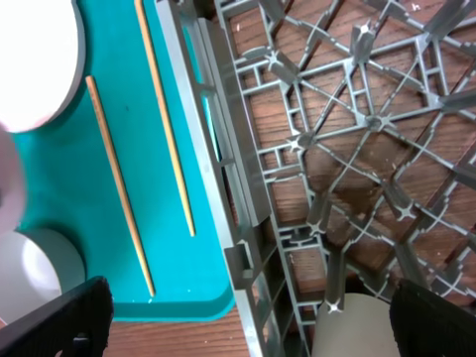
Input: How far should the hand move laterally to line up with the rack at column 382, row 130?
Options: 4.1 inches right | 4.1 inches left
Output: 4.1 inches right
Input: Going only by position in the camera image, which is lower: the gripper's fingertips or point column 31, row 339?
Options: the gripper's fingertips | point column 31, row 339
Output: point column 31, row 339
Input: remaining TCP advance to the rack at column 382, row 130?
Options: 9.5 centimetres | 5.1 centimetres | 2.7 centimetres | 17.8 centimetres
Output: 17.8 centimetres
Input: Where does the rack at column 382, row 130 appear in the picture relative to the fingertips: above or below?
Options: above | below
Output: above
